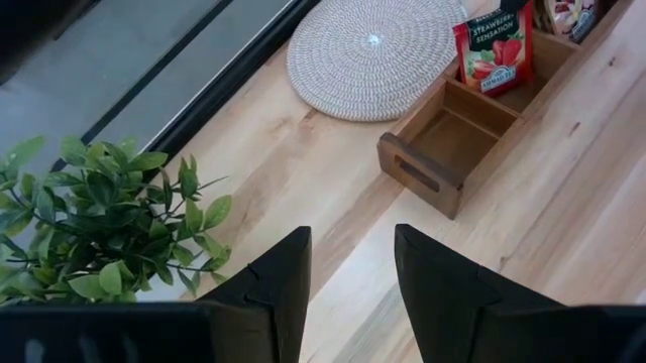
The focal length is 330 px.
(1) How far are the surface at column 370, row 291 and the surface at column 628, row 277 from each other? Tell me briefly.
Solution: Somewhere around 7.2 inches.
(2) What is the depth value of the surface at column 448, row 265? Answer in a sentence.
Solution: The depth is 2.9 inches.
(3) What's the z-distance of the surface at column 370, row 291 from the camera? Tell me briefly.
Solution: About 10.5 inches from the camera.
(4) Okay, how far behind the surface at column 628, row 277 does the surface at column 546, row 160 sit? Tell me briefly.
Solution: Something like 1.7 inches.
